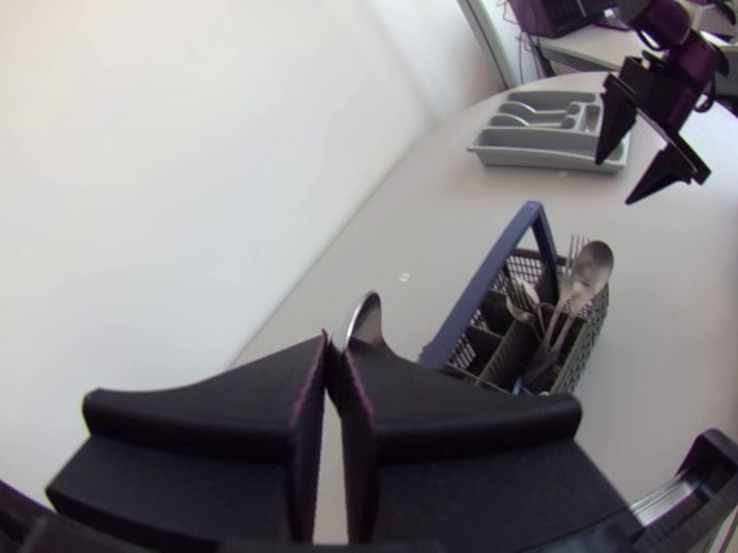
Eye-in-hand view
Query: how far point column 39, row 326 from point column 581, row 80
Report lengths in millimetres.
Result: approx. 1443 millimetres
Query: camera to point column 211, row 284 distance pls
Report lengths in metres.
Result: approx. 0.676 metres
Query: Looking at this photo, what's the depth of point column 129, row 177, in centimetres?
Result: approx. 52.0 centimetres
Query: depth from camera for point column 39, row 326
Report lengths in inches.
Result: approx. 16.9 inches
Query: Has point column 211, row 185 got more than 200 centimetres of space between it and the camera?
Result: nope
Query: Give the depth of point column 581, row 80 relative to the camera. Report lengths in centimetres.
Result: approx. 75.3 centimetres
